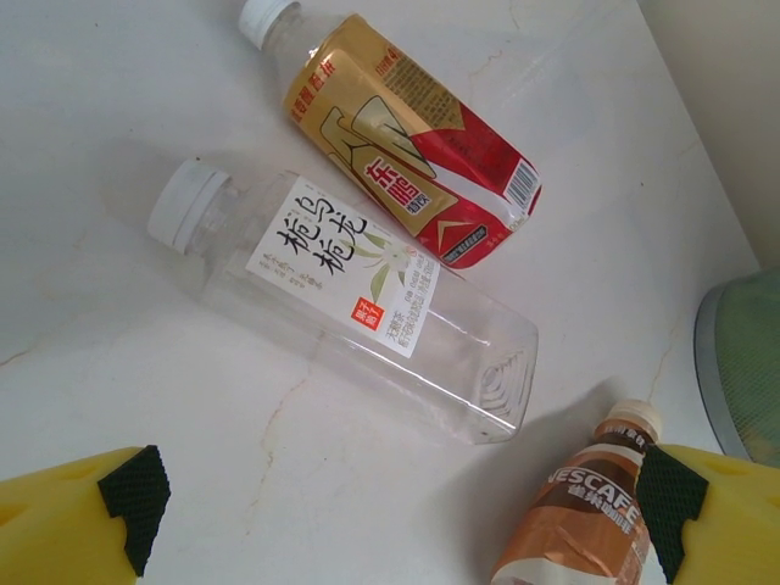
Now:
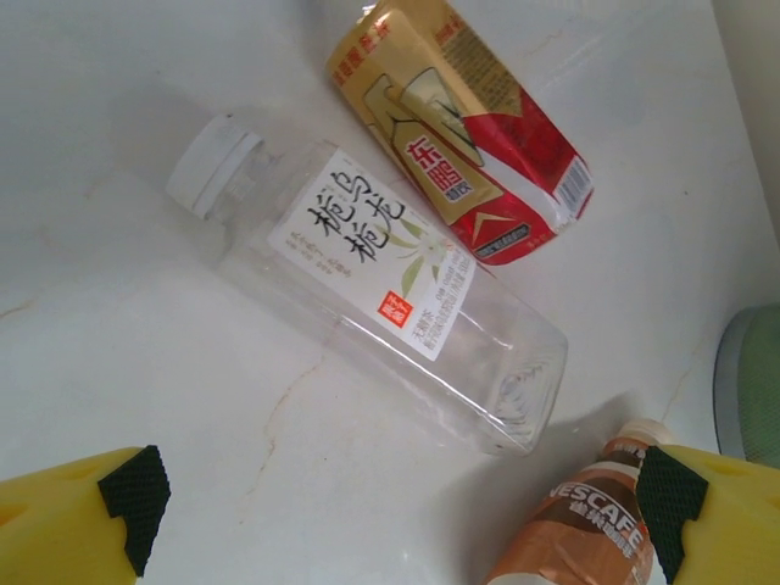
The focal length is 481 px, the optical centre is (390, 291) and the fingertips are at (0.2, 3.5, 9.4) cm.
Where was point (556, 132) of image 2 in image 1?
[499, 139]
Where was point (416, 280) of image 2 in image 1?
[384, 286]
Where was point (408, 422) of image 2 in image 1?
[400, 424]
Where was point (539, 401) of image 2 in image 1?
[517, 387]
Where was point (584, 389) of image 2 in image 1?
[567, 377]
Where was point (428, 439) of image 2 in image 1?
[420, 438]
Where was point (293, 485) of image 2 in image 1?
[294, 494]
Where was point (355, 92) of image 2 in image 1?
[312, 126]
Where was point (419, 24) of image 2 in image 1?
[361, 60]
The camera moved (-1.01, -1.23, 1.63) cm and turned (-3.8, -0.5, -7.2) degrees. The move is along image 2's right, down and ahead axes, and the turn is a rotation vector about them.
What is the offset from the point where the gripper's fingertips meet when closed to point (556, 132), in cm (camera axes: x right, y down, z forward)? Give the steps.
In image 1: (499, 139)
Lens distortion: small
Corrected for the turn = (499, 139) rotated by (3.8, 0.5, 7.2) degrees = (527, 118)
Disparity in x = 527 - 556 = -29 px
Pixels from centre = 527 - 390 = 137 px
Depth = (focal length * move right - pixels from centre * move ahead) / disparity = (481 * (-1.01) - 137 * 1.63) / (-29) = (-485.81 - 223.31) / (-29) = -709.12 / (-29) = 24.5 cm
Right of the camera: about 8.5 cm
Down from the camera: about -8.2 cm
From the fingertips = (right, down, depth) - fingertips = (8.5, -8.2, 24.5) - (0.2, 3.5, 9.4) = (8.3, -11.7, 15.1) cm
Between the fingers? no
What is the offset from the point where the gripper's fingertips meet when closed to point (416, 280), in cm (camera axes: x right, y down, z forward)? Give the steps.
In image 1: (384, 286)
Lens distortion: small
Corrected for the turn = (384, 286) rotated by (3.8, 0.5, 7.2) degrees = (391, 254)
Disparity in y = 254 - 280 = -26 px
Pixels from centre = 254 - 291 = -37 px
Depth = (focal length * move down - pixels from centre * move ahead) / disparity = (481 * (-1.23) - (-37) * 1.63) / (-26) = (-591.63 - (-60.31)) / (-26) = -531.32 / (-26) = 20.4 cm
Right of the camera = (x - centre x) * depth / focal length = (416 - 390) * 20.4 / 481 = 1.1 cm
Down from the camera = (y - centre y) * depth / focal length = (280 - 291) * 20.4 / 481 = -0.5 cm
From the fingertips = (right, down, depth) - fingertips = (1.1, -0.5, 20.4) - (0.2, 3.5, 9.4) = (0.9, -4.0, 11.0) cm
Between the fingers? no
